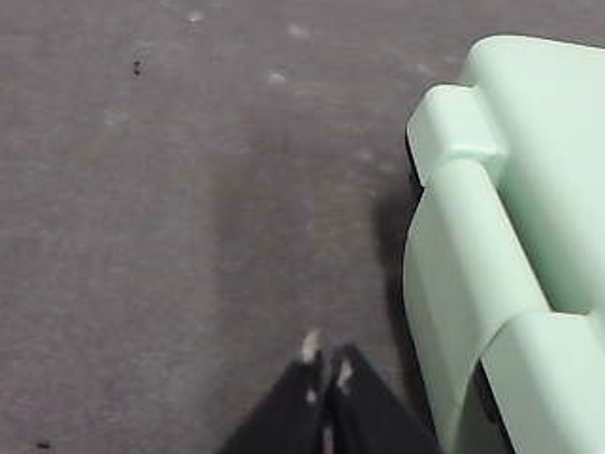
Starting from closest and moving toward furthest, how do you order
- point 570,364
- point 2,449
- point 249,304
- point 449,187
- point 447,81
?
point 570,364, point 2,449, point 449,187, point 249,304, point 447,81

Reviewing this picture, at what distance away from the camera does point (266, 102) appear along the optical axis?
0.45m

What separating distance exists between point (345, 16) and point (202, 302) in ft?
1.02

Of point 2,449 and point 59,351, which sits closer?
point 2,449

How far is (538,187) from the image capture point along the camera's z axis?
261 millimetres

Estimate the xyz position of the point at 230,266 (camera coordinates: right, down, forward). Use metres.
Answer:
(-0.028, 0.015, 0.334)

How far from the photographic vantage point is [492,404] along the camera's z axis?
220 mm

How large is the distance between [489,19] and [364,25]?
108 mm

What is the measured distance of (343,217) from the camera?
1.227 ft

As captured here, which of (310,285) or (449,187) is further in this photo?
(310,285)

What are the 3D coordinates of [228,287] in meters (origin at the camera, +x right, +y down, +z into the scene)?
(-0.027, 0.022, 0.323)

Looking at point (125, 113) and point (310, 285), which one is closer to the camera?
point (310, 285)

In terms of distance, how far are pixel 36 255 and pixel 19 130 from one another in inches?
3.46

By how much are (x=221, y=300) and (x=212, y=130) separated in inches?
4.83

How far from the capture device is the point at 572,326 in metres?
0.21

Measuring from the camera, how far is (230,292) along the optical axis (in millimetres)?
322

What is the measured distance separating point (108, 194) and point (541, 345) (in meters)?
0.21

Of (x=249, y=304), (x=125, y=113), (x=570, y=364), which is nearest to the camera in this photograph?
(x=570, y=364)

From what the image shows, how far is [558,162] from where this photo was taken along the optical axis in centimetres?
26.5

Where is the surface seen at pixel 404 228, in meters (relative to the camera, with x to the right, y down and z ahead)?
(0.045, 0.001, 0.376)

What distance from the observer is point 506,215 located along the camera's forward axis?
10.34 inches

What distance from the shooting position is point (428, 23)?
1.919 feet

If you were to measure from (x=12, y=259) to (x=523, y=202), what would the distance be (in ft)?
0.59
